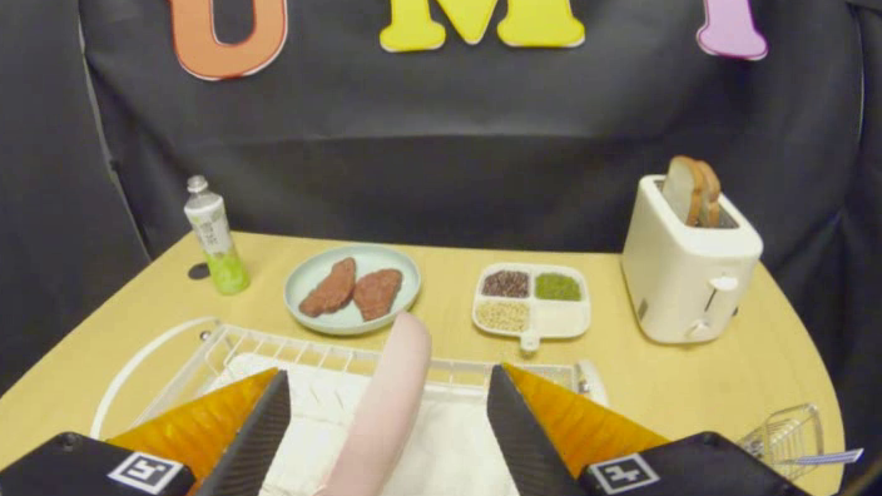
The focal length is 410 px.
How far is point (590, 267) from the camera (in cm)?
60.4
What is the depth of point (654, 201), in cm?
45.4
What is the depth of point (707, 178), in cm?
38.0
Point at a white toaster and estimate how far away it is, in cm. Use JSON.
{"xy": [687, 262], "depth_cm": 36.3}
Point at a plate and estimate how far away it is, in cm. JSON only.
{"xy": [375, 258], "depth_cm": 66.8}
